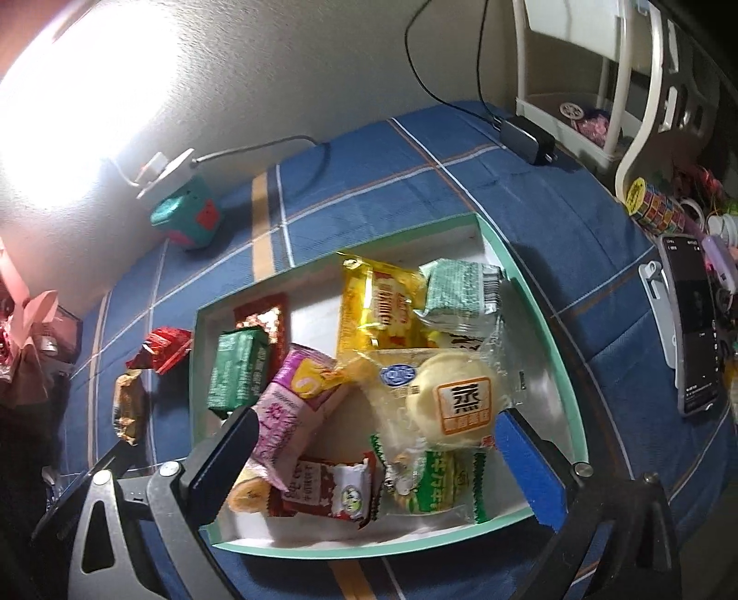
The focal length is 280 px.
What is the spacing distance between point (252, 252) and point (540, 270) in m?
0.309

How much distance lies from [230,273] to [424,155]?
0.285 metres

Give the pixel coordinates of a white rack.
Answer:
[599,92]

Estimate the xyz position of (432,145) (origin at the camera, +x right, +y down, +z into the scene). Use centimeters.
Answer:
(8.0, -24.4, 32.3)

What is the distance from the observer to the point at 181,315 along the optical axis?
301mm

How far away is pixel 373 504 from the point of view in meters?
0.161

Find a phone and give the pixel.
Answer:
[696,323]

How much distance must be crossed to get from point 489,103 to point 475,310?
0.466m

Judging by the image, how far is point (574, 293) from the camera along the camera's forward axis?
0.669 feet

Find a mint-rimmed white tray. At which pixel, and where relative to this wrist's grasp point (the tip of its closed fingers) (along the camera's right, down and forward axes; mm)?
(532, 319), offset (117, -40, 58)

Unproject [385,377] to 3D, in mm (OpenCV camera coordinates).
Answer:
(6, 27, 146)

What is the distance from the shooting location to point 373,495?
0.164 m

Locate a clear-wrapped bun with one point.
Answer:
(457, 399)

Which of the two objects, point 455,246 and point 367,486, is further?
point 455,246

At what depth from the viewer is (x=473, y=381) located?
13.3 centimetres

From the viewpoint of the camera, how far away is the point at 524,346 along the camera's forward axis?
7.55 inches

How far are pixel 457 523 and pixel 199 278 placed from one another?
0.386 meters

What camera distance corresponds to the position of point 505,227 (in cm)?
24.6

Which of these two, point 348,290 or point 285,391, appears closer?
point 285,391

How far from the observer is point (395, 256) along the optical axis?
25.0cm

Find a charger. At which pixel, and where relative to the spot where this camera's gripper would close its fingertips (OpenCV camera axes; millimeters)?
(528,138), offset (188, -265, 124)

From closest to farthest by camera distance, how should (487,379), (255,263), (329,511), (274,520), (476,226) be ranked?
1. (487,379)
2. (329,511)
3. (274,520)
4. (476,226)
5. (255,263)
